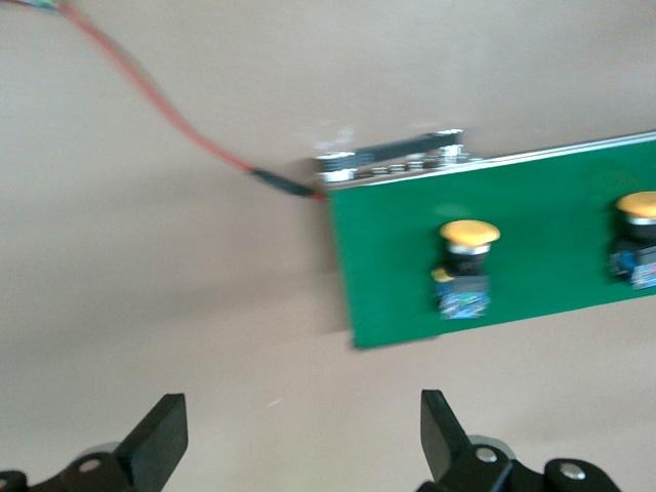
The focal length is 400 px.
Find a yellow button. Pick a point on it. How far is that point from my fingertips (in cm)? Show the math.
Where the fingertips would meet: at (306, 400), depth ≈ 16.4 cm
Yellow button: at (461, 233), depth ≈ 32.1 cm
Ahead = object depth - fingertip depth = 32.1 - 16.4 = 15.7 cm
Right of the fingertips ≈ 11.6 cm
Down from the fingertips ≈ -7.6 cm
Distance = sqrt(ahead^2 + right^2 + down^2) = sqrt(15.7^2 + 11.6^2 + (-7.6)^2) = 20.9 cm
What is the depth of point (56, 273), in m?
0.387
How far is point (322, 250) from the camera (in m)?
0.402
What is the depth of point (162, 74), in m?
0.334
